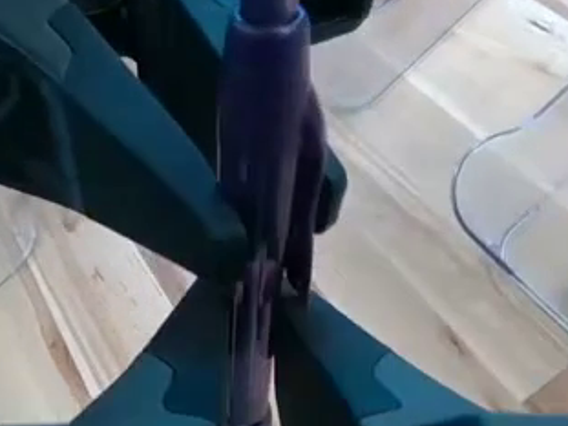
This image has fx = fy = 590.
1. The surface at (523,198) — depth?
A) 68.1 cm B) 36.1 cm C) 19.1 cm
B)
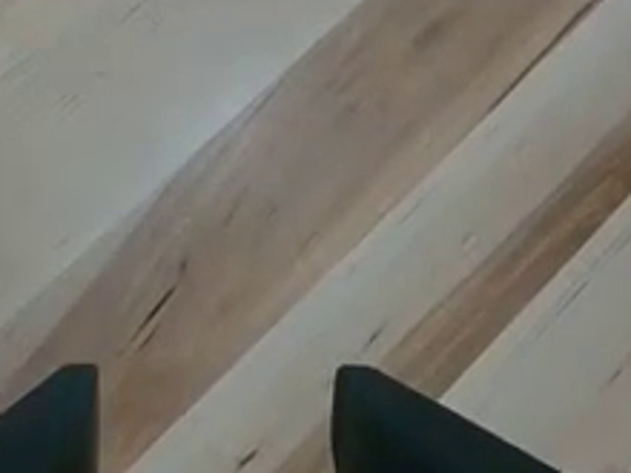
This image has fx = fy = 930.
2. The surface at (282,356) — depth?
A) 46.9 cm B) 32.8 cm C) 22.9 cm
C)
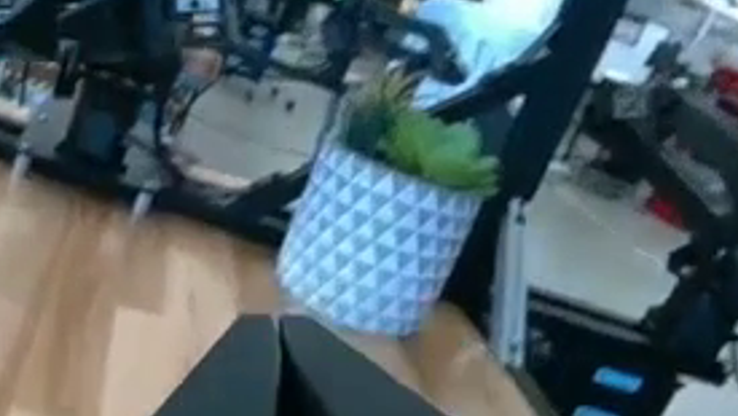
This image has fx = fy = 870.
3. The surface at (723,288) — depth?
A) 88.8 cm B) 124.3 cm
A)
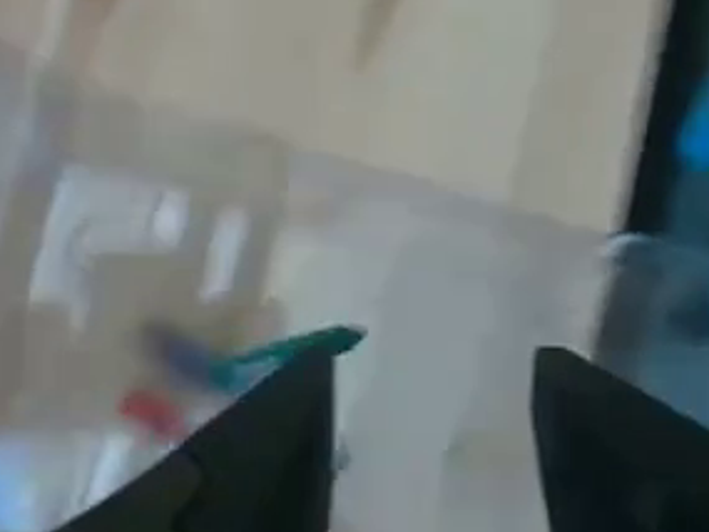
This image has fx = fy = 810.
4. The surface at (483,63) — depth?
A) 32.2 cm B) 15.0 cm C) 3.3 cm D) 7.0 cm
A)
